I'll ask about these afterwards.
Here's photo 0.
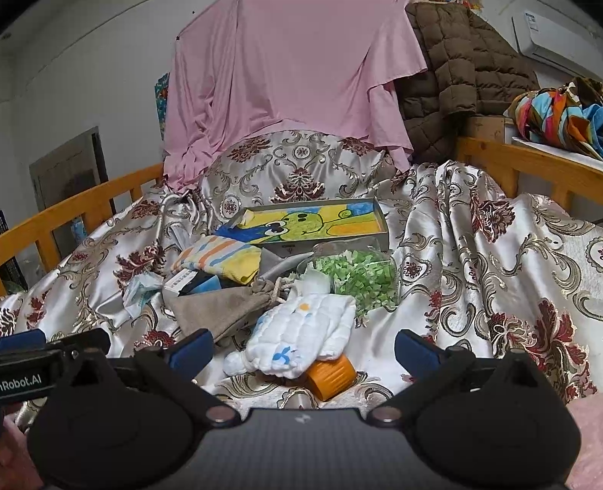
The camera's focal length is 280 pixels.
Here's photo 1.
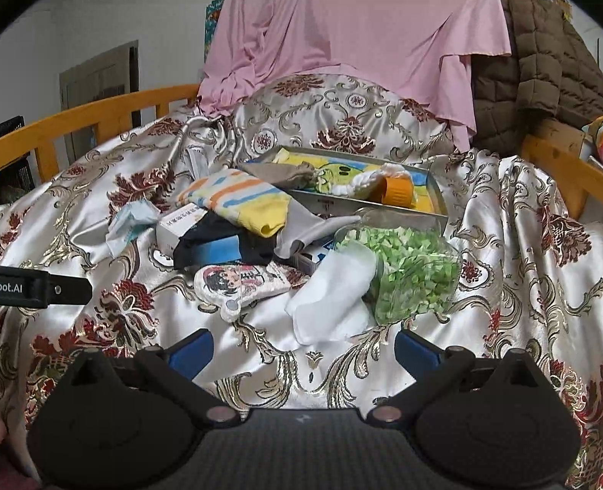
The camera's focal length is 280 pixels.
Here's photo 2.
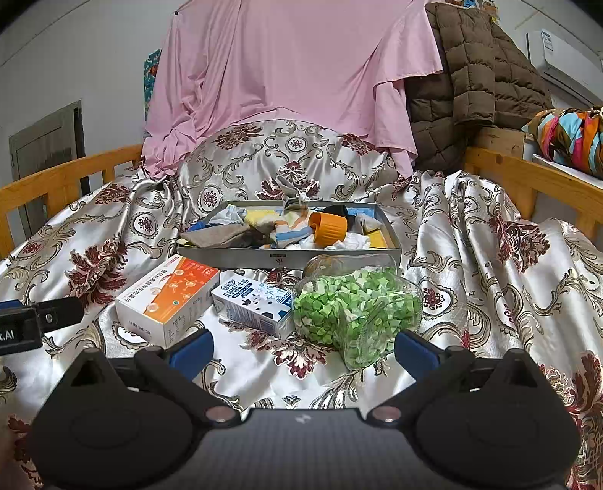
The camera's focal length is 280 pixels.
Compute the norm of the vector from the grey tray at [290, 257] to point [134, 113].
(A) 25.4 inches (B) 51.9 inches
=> B
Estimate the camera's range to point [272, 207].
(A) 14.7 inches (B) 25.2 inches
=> B
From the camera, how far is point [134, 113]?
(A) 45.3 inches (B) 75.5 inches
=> A
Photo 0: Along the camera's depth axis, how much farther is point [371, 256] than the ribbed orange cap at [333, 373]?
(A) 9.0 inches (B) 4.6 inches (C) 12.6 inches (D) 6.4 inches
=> D
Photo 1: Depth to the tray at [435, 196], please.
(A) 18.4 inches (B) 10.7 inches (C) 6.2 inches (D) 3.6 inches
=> A
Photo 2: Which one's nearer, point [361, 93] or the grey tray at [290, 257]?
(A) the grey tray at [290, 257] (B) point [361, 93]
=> A
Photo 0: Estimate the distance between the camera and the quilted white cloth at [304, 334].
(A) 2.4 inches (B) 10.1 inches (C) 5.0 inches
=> B
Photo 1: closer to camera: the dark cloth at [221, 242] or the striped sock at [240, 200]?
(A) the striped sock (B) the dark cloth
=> B
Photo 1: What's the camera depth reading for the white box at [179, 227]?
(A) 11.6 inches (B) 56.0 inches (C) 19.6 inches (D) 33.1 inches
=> A
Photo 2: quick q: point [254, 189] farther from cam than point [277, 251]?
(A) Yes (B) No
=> A
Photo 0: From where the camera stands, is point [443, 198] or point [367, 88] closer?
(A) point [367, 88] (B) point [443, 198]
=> B
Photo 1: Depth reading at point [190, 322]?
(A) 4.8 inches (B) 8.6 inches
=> B
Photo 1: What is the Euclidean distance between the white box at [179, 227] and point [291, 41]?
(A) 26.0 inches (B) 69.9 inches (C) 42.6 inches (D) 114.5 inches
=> C
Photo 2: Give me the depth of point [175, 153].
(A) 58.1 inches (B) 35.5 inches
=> B
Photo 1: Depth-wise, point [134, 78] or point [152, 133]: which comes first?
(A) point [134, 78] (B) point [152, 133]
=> B
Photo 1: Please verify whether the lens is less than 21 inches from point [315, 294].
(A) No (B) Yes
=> B
